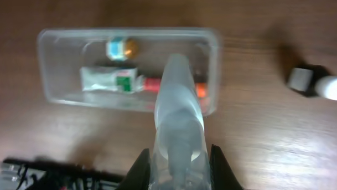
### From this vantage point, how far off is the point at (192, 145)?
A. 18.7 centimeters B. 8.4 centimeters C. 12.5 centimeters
B

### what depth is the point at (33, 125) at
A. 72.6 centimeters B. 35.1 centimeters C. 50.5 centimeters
C

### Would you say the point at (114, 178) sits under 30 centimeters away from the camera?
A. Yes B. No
B

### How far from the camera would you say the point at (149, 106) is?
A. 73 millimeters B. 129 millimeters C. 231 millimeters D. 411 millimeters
D

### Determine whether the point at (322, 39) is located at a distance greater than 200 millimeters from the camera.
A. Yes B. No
A

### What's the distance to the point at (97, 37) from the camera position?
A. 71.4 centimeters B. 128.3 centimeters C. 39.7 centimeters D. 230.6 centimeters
C

